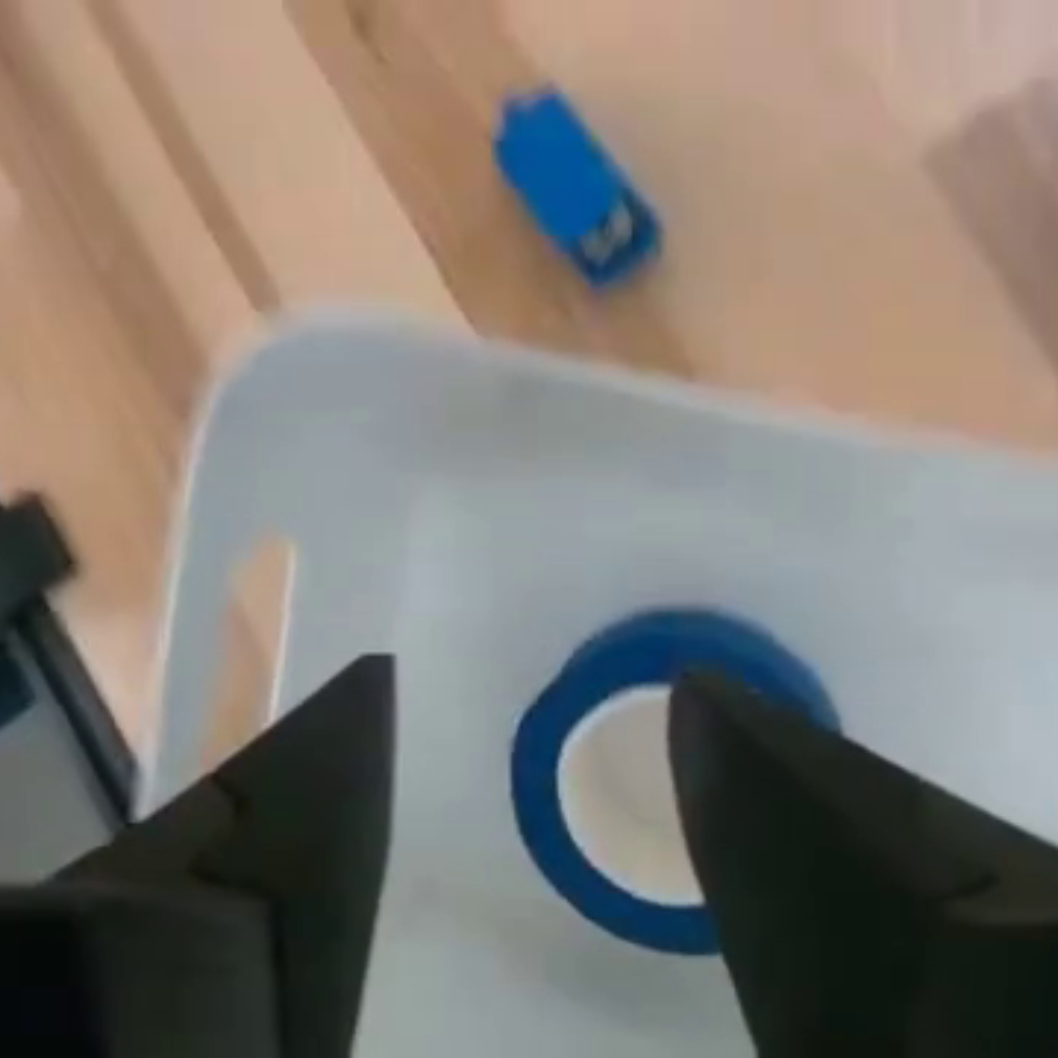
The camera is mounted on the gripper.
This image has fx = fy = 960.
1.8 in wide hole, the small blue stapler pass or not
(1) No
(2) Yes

2

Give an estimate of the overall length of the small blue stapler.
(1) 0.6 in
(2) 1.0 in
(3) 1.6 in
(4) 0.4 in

3

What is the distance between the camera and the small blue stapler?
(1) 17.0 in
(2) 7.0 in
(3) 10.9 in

2

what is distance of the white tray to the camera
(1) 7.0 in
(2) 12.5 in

1

